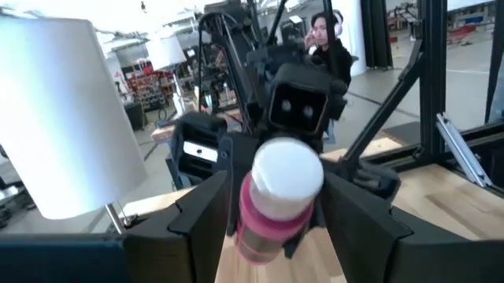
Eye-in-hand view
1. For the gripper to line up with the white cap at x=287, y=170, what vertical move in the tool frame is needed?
1.2 centimeters up
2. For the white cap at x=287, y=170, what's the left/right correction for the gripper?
0.3 centimeters right
